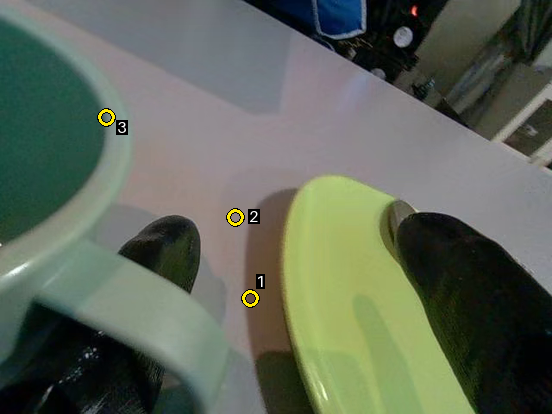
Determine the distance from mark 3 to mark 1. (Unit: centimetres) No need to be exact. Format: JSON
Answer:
{"result_cm": 10}
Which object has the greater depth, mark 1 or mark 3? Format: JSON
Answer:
{"result": "mark 1"}
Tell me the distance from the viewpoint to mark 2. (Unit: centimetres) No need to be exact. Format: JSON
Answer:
{"result_cm": 19}
